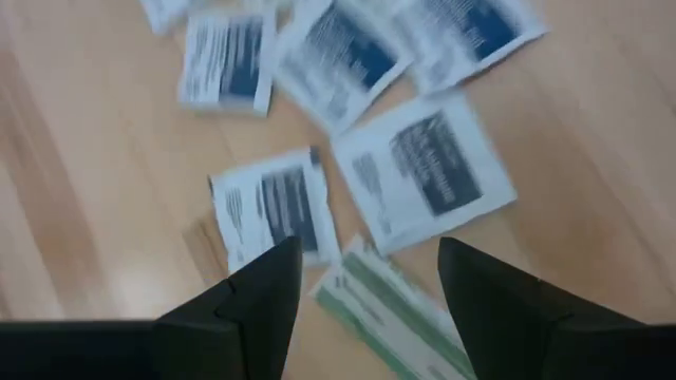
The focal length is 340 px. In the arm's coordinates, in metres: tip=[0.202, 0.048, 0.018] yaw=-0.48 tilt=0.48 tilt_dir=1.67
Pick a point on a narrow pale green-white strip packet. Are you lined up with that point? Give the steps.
Narrow pale green-white strip packet: pixel (391, 315)
Where the gripper would land: (386, 238)
Error right in the picture: about 0.002 m
Error up in the picture: about -0.032 m
Picture right, in the arm's axes = (cos(yaw), sin(yaw)) = (cos(-0.48), sin(-0.48)) = (0.887, -0.462)
Picture up, in the arm's axes = (-sin(yaw), cos(yaw)) = (0.462, 0.887)
Move = error right * picture right + error up * picture up = 0.002 * (0.887, -0.462) + (-0.032) * (0.462, 0.887) = (-0.013, -0.029) m
Target = tip + move = (0.202, 0.048) + (-0.013, -0.029) = (0.189, 0.019) m
Length of the move = sqrt((-0.013)^2 + (-0.029)^2) = 0.032 m
Lined up (within 0.02 m)? 0.032 >= 0.02, so no
